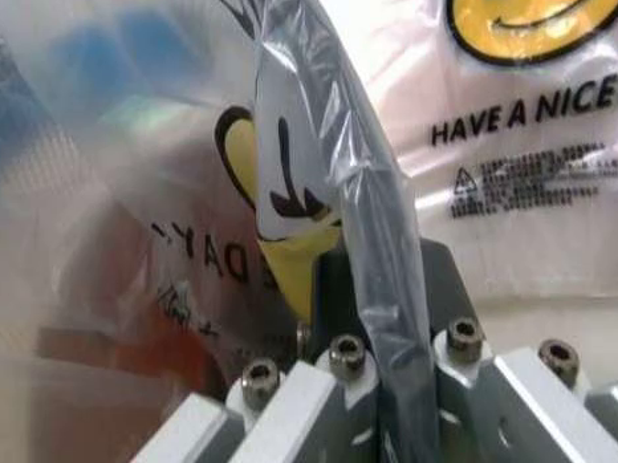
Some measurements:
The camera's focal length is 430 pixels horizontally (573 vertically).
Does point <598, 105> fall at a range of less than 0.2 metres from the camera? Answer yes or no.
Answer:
no
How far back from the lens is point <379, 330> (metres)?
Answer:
0.092
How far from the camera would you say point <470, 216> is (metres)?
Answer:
0.371
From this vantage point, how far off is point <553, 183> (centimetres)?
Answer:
32.1
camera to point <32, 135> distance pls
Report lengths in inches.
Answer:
6.9
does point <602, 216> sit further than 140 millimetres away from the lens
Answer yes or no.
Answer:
yes
